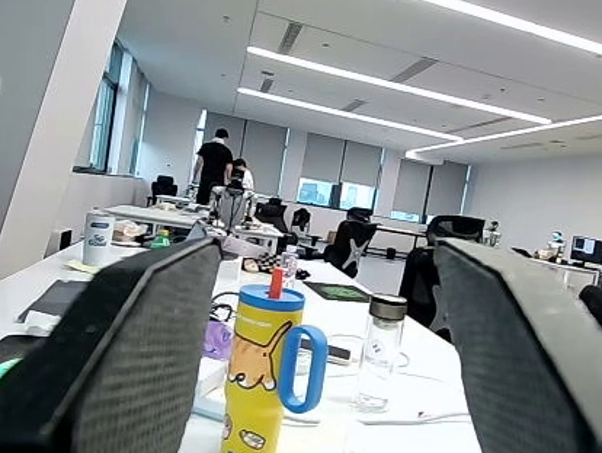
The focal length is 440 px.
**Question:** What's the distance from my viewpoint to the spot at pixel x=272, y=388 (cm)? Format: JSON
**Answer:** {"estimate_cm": 51.7}

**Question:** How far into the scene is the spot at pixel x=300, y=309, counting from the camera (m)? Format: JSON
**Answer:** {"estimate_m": 0.528}

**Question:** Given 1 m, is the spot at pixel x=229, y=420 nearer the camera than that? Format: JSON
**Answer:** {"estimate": true}

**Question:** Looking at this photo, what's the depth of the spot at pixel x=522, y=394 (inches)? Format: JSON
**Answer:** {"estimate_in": 2.5}

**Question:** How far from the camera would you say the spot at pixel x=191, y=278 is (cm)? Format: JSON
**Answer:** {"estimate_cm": 8.6}

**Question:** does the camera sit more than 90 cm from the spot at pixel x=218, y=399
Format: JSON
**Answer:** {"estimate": false}

